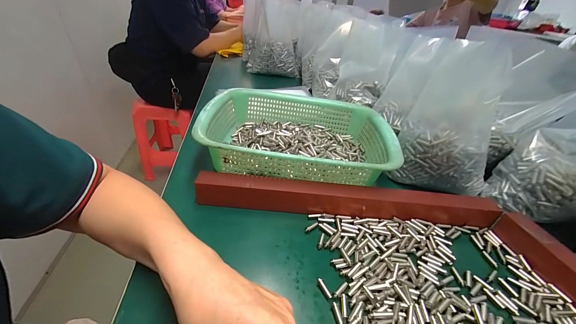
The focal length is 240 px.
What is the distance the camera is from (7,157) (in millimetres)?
178

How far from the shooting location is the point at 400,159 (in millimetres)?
323

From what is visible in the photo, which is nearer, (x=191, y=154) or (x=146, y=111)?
(x=191, y=154)

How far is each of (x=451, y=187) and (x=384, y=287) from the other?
21.6 cm

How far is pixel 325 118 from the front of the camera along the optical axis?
19.41 inches

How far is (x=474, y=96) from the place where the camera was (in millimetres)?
328

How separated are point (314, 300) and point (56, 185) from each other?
0.262m

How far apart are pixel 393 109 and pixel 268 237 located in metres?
0.335

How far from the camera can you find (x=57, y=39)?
117.3 centimetres

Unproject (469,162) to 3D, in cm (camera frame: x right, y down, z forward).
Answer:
(25.5, 0.1, 34.1)

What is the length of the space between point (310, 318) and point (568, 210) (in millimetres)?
355

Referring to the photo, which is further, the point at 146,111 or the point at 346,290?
the point at 146,111

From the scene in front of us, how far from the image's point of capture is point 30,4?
3.567ft

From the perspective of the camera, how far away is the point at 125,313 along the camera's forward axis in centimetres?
20.8

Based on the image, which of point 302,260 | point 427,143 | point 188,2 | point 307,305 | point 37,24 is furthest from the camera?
point 37,24

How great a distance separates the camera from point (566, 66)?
406 millimetres

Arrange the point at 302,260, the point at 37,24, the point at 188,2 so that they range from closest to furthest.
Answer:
the point at 302,260 → the point at 188,2 → the point at 37,24

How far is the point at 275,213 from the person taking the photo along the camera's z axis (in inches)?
12.88

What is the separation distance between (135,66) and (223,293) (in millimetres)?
1309

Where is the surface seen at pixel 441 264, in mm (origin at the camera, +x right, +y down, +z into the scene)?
(177, 118, 279)

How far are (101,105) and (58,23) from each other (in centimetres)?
39.5

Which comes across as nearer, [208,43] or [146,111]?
[208,43]

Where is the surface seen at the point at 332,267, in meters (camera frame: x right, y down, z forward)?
(0.048, 0.115, 0.264)
